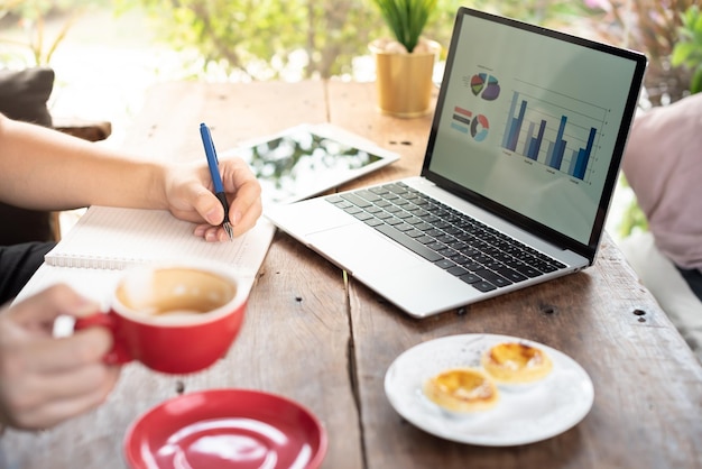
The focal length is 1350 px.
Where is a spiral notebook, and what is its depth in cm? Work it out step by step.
Position in the image: (139, 245)
Endpoints: (45, 256), (271, 238)
Size in the image = sqrt((271 - 45)**2 + (256 - 238)**2) = 227 px
Physical size ~ 21.9 cm
Distance = focal length * physical size / size in the image = 1350 * 21.9 / 227 = 130.2 cm
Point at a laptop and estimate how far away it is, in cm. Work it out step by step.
Position in the image: (491, 173)
Endpoints: (360, 281), (633, 52)
Size in the image = sqrt((633 - 360)**2 + (281 - 52)**2) = 356 px
Physical size ~ 35.3 cm
Distance = focal length * physical size / size in the image = 1350 * 35.3 / 356 = 133.9 cm
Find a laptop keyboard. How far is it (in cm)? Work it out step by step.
Position in the image: (446, 237)
Endpoints: (328, 196), (563, 266)
Size in the image = sqrt((563 - 328)**2 + (266 - 196)**2) = 245 px
Physical size ~ 24.3 cm
Distance = focal length * physical size / size in the image = 1350 * 24.3 / 245 = 133.9 cm
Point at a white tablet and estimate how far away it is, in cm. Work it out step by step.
Position in the image: (310, 159)
Endpoints: (222, 155), (395, 153)
Size in the image = sqrt((395 - 222)**2 + (155 - 153)**2) = 173 px
Physical size ~ 19.9 cm
Distance = focal length * physical size / size in the image = 1350 * 19.9 / 173 = 155.3 cm
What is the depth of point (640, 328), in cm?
119.3
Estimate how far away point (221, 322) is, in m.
0.979
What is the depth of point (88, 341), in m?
0.958
